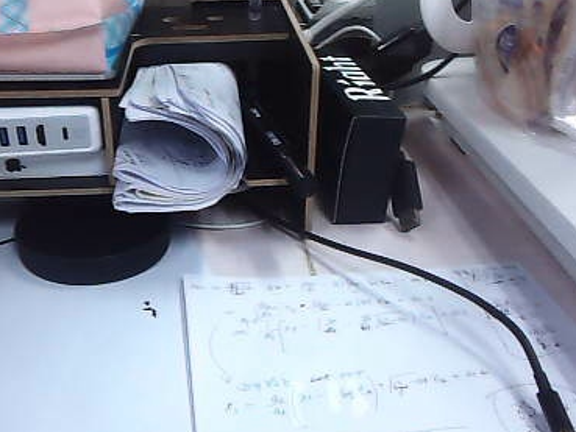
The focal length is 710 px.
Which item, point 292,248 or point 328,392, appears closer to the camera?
point 328,392

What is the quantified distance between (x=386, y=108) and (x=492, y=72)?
0.093m

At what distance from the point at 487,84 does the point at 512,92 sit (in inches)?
1.39

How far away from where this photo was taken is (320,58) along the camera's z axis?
573 millimetres

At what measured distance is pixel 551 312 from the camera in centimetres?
42.2

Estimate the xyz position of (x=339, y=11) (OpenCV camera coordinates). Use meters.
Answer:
(0.049, -0.196, 0.685)

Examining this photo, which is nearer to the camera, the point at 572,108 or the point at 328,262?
the point at 328,262

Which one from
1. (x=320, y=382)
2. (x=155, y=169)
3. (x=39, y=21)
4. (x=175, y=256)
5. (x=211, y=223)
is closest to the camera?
(x=320, y=382)

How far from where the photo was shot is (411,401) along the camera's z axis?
0.350 meters

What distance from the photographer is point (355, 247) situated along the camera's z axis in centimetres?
47.7

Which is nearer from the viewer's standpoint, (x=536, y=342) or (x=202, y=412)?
(x=202, y=412)

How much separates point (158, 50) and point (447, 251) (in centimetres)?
24.2

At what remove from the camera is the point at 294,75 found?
0.481 m

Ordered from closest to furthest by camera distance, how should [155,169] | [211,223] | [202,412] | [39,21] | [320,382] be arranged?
[202,412]
[320,382]
[39,21]
[155,169]
[211,223]

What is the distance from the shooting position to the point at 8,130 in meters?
0.419

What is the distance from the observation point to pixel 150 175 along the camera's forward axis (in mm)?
417

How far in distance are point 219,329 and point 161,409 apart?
67mm

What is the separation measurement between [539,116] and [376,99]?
109mm

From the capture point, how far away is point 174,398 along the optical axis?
34.2 centimetres

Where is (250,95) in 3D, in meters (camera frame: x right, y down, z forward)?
(-0.028, -0.090, 0.528)

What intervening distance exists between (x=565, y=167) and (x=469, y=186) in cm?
11.0

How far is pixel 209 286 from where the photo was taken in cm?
42.8

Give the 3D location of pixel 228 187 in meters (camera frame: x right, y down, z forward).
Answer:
(-0.035, -0.017, 0.421)
